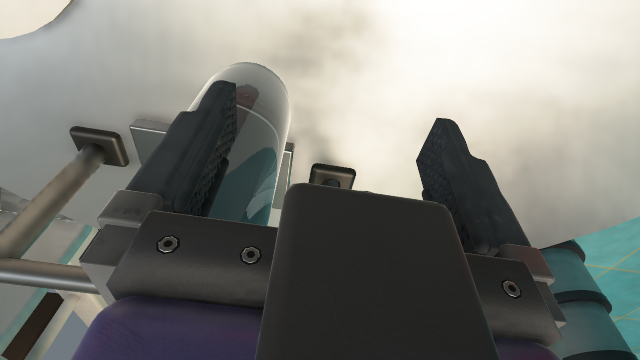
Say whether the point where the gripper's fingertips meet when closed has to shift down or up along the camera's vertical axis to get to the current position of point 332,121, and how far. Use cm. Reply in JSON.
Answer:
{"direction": "up", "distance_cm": 2.2}

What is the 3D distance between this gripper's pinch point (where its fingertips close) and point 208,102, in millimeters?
60

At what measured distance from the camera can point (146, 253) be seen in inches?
2.57

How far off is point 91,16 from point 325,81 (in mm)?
168

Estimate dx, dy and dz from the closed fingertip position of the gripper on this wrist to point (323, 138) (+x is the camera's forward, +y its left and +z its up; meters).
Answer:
(0.121, 0.004, 0.009)

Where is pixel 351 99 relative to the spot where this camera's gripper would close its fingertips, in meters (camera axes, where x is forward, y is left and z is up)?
(0.094, -0.018, 0.037)

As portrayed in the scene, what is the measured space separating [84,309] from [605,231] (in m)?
2.696

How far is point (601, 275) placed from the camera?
1730 mm

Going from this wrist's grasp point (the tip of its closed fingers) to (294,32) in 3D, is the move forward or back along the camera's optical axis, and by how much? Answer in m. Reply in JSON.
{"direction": "forward", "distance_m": 0.061}

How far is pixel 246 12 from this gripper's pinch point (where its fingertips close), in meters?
0.115

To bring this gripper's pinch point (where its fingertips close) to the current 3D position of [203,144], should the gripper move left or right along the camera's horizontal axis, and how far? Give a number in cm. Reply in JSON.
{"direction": "left", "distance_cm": 4.7}

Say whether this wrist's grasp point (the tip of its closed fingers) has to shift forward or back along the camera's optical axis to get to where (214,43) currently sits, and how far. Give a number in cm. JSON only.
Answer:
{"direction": "forward", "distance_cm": 6.9}

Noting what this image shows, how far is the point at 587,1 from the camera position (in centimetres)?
19.5

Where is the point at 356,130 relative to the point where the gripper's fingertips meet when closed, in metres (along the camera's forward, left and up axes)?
(0.113, -0.025, 0.015)

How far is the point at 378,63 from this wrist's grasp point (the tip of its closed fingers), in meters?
0.100

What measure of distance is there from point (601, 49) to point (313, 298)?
0.280 m

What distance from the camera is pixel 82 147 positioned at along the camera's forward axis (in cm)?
28.8

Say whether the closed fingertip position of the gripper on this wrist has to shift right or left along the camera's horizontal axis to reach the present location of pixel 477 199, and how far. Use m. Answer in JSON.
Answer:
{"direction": "right", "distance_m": 0.049}

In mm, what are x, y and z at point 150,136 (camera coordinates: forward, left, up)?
(267, 145, 37)

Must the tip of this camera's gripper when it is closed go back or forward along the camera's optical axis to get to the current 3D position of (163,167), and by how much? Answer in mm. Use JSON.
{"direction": "back", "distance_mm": 60}
